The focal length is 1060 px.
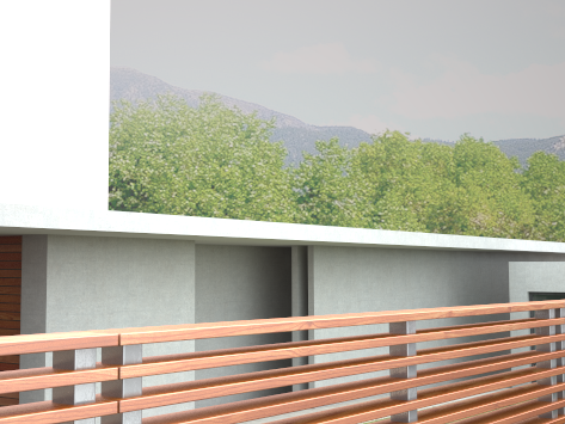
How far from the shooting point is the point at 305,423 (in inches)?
141

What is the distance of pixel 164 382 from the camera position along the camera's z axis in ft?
52.0

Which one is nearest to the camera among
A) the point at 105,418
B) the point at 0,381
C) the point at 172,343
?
the point at 0,381

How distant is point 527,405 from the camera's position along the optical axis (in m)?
5.54

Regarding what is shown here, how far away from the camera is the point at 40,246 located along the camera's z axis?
1386 centimetres

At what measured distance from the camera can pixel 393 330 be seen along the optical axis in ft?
14.1

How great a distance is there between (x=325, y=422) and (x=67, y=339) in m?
1.31

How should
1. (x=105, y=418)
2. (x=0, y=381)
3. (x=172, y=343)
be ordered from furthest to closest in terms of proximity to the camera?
(x=172, y=343) > (x=105, y=418) > (x=0, y=381)

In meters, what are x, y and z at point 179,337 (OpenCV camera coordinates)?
(-0.29, 0.35, 2.93)

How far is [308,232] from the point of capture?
54.7 feet

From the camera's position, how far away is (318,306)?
19851 millimetres

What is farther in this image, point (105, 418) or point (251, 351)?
point (251, 351)

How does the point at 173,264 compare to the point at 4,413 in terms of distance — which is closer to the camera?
the point at 4,413

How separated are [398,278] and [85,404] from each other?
66.9ft

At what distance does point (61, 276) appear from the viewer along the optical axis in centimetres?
1401

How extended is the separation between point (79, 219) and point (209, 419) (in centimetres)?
938

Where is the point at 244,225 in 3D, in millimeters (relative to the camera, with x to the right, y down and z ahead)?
(-554, 188, 15114)

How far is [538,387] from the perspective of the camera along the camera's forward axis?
558 centimetres

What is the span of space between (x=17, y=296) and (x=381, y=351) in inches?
379

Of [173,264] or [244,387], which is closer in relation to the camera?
[244,387]

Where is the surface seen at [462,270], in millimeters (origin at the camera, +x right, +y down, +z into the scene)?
(4258, 1382, 25770)

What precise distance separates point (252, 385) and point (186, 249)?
13257mm

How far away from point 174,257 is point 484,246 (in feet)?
29.4
